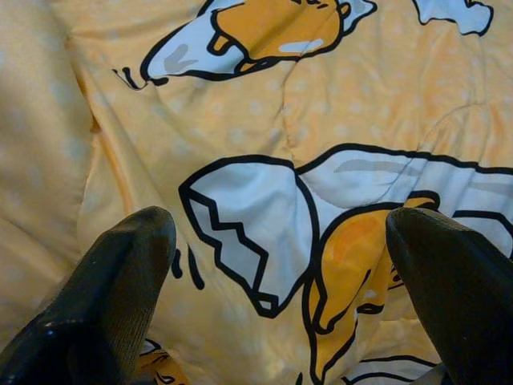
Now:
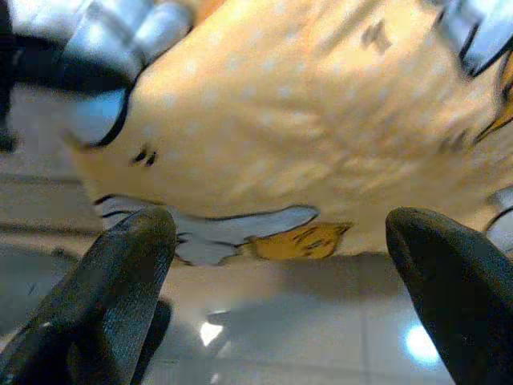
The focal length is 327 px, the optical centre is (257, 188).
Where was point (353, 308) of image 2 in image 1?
out of view
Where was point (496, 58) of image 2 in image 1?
[287, 300]
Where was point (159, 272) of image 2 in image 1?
on the gripper
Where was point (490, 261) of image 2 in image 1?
on the gripper
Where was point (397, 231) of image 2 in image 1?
on the gripper
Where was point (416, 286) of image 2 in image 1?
on the gripper
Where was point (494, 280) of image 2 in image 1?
on the gripper
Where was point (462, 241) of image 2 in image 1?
on the gripper
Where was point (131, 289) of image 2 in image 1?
on the gripper
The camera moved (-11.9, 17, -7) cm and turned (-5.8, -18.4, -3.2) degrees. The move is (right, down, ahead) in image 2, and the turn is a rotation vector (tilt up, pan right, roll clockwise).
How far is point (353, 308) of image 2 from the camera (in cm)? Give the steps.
Same point in image 1: out of view, so can't triangulate
Estimated depth ≈ 68.1 cm
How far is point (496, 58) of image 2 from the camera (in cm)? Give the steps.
Same point in image 1: (287, 300)
Lens distortion: small
Without the rotation = (287, 300) rotated by (5.8, 18.4, 3.2) degrees = (391, 276)
Shift in y = 276 - 58 = 218 px
Pixels from centre = 276 - 188 = 88 px
Depth = (focal length · move down - pixels from centre · move ahead) / shift = (327 · 17 - 88 · (-7)) / 218 = (5559 - (-616)) / 218 = 6175 / 218 = 28.3 cm
